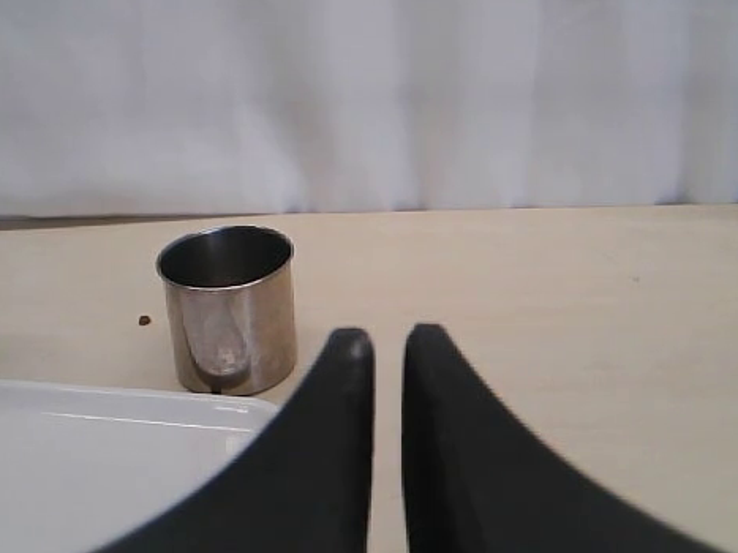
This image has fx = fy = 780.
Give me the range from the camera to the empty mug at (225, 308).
About 46.2 cm.
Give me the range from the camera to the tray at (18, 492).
About 42.5 cm.
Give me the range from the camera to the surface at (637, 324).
About 55.8 cm.
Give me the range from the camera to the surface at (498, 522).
About 6.7 cm.
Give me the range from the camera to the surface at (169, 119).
About 68.9 cm.
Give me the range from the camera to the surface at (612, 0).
About 64.1 cm.
